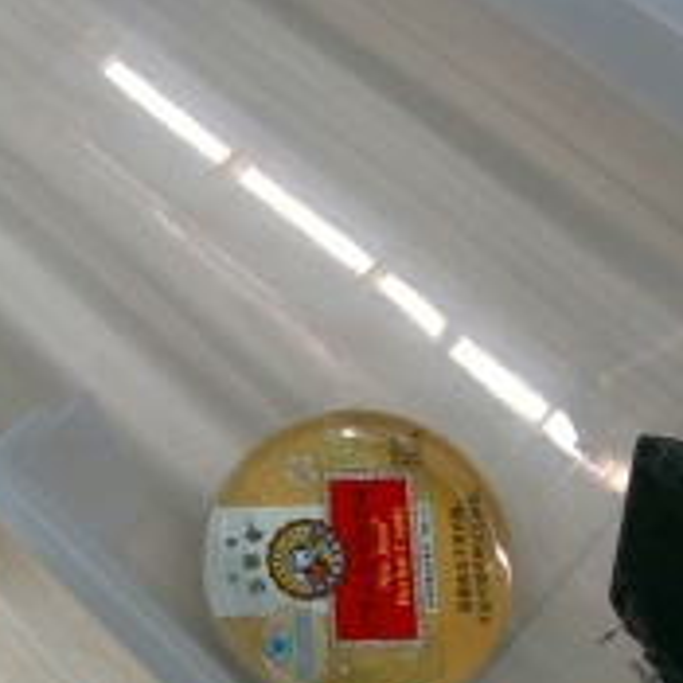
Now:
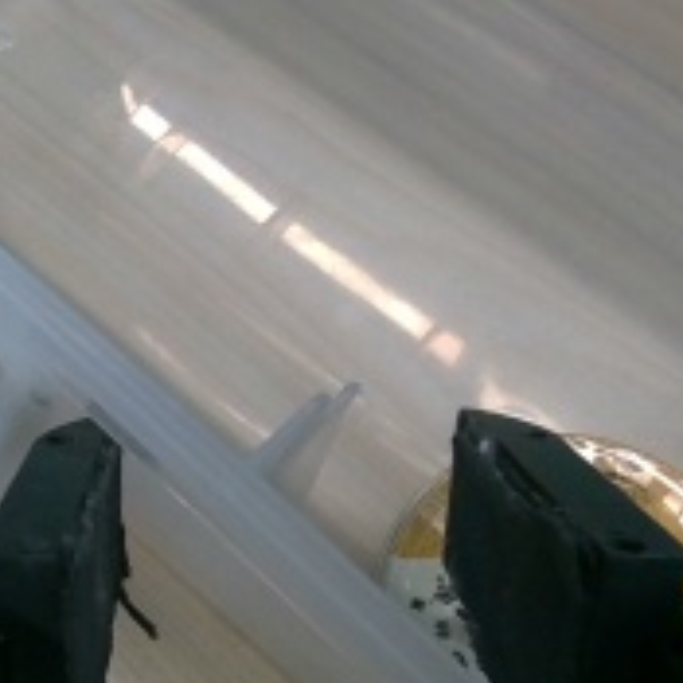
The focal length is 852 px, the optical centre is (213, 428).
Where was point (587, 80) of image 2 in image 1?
[443, 93]
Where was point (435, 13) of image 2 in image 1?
[314, 33]
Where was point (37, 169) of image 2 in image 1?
out of view
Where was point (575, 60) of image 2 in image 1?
[434, 75]
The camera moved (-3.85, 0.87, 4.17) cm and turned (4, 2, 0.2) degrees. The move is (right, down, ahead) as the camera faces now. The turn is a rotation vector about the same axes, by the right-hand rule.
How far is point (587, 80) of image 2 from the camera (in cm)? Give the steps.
In image 1: (443, 93)
Lens distortion: small
Corrected for the turn = (443, 93) rotated by (-4, -2, -0.2) degrees = (405, 162)
Disparity in x = 405 - 587 = -182 px
Pixels from centre = 405 - 213 = 192 px
Depth = (focal length * move right - pixels from centre * move ahead) / disparity = (852 * (-3.85) - 192 * 4.17) / (-182) = (-3280.2 - 800.64) / (-182) = -4080.84 / (-182) = 22.4 cm
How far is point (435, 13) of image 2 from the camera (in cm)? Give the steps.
In image 1: (314, 33)
Lens distortion: small
Corrected for the turn = (314, 33) rotated by (-4, -2, -0.2) degrees = (280, 104)
Disparity in x = 280 - 435 = -155 px
Pixels from centre = 280 - 213 = 67 px
Depth = (focal length * move right - pixels from centre * move ahead) / disparity = (852 * (-3.85) - 67 * 4.17) / (-155) = (-3280.2 - 279.39) / (-155) = -3559.59 / (-155) = 23.0 cm
